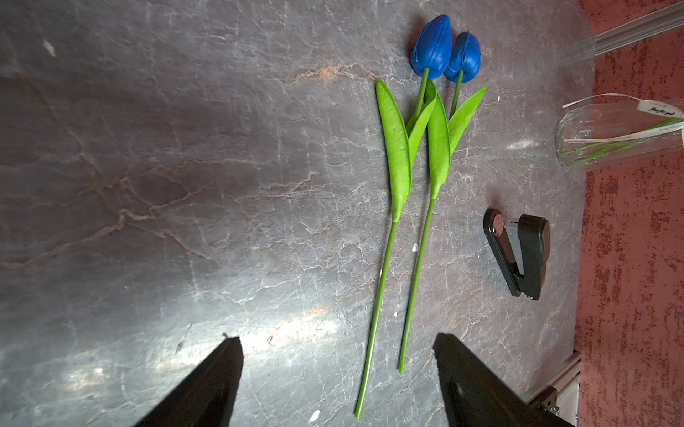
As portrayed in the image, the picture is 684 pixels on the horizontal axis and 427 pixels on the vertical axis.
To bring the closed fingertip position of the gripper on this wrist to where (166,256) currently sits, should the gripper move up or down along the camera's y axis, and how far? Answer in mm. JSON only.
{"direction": "up", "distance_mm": 28}

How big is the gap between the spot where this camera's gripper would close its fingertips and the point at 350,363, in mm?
126

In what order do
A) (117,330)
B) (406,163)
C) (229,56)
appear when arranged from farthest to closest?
(406,163)
(229,56)
(117,330)

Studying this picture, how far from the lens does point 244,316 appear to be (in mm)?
153

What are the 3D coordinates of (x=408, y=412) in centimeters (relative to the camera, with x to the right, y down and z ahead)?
(7.1, 19.1, 24.4)

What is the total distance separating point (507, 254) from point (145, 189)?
40.1 centimetres

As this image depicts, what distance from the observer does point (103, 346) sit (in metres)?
0.117

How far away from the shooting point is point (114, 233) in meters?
0.118

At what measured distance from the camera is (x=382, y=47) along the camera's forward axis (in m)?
0.208

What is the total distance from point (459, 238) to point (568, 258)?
1.404 feet

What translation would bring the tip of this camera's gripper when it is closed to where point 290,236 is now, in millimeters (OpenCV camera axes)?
(-34, -34, 72)

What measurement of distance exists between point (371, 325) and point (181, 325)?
0.144m

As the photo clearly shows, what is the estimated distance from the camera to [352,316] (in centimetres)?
20.1

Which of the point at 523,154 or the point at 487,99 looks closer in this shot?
the point at 487,99

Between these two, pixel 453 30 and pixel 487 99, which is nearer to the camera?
pixel 453 30

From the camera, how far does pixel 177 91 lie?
12.9 cm

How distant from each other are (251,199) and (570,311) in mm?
734

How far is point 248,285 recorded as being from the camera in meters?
0.153

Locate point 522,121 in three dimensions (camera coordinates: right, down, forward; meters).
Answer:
(0.284, -0.132, 0.371)

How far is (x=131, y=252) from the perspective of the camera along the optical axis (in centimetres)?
12.1

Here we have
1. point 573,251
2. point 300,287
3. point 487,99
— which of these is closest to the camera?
point 300,287

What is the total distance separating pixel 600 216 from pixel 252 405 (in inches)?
32.86

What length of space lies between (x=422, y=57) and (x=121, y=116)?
0.723 feet

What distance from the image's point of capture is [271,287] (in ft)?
0.530

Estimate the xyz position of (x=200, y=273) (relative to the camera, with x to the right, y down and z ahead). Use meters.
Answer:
(-0.080, 0.033, 0.138)

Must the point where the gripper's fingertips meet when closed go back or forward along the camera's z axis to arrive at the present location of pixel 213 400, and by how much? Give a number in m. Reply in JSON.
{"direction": "back", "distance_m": 0.020}

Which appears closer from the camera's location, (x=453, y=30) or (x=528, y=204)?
(x=453, y=30)
